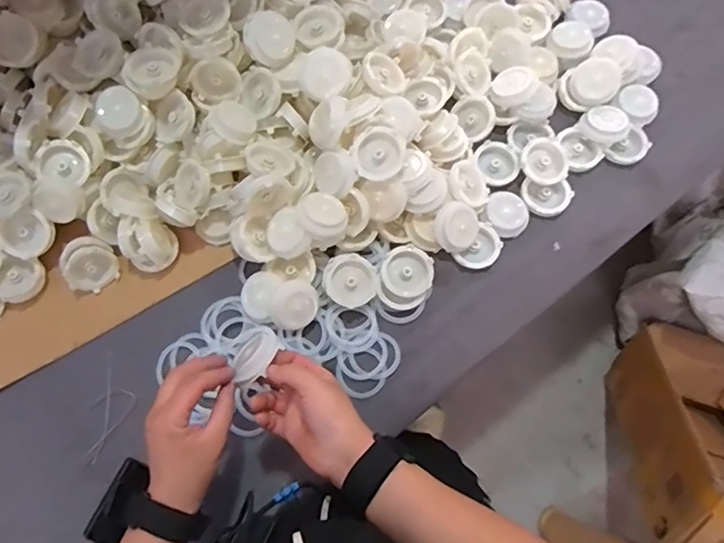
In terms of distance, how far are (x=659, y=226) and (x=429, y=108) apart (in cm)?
87.8

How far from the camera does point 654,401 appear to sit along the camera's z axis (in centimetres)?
107.4

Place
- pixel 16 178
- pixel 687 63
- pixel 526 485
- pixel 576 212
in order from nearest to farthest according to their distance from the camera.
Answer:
pixel 16 178 < pixel 576 212 < pixel 687 63 < pixel 526 485

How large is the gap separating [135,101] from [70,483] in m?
0.43

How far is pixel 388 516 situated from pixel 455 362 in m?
0.26

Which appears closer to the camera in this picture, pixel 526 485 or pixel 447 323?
pixel 447 323

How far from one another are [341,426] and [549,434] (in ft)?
3.55

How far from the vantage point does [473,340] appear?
2.054 feet

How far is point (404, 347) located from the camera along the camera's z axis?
0.61 m

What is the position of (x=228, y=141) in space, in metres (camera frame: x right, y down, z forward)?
(-0.153, -0.148, 0.589)

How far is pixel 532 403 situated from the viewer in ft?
4.46

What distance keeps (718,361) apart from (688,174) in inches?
31.68

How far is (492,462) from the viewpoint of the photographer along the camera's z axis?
1320 millimetres

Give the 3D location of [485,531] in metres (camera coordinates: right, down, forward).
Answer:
(0.081, 0.173, 0.359)

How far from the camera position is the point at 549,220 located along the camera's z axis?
0.68m

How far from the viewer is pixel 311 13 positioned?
629mm

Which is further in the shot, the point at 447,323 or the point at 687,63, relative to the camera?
the point at 687,63

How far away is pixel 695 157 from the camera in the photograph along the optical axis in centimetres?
72.0

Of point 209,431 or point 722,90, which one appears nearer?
point 209,431

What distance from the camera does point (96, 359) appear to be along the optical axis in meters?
0.60

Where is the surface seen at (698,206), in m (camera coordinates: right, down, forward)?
(0.754, -0.148, 1.256)

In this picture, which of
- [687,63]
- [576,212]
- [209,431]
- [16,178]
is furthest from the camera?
[687,63]

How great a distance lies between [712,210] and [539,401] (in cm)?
58.1
